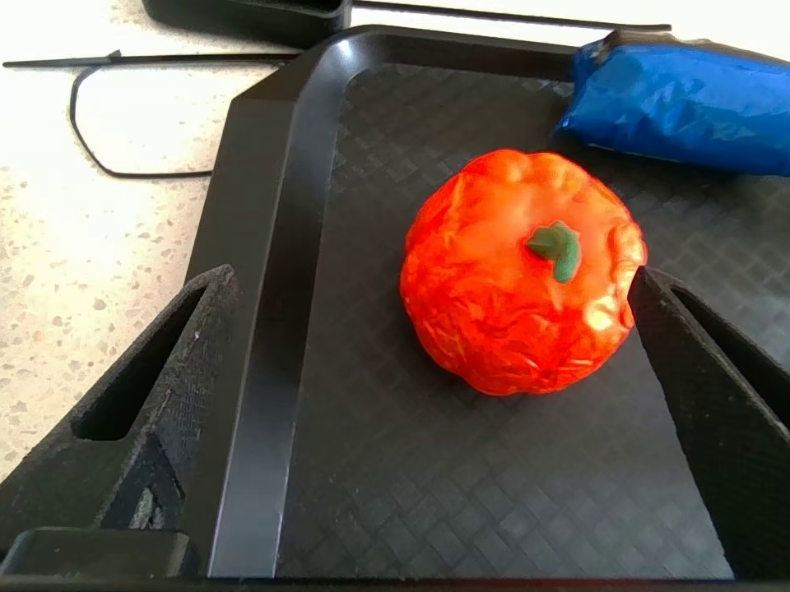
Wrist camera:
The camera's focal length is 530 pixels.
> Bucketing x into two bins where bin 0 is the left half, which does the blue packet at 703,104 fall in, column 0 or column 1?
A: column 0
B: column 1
B
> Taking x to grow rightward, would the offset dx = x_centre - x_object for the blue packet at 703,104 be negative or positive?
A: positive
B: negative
B
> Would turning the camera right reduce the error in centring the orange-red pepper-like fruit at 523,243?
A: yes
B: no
A
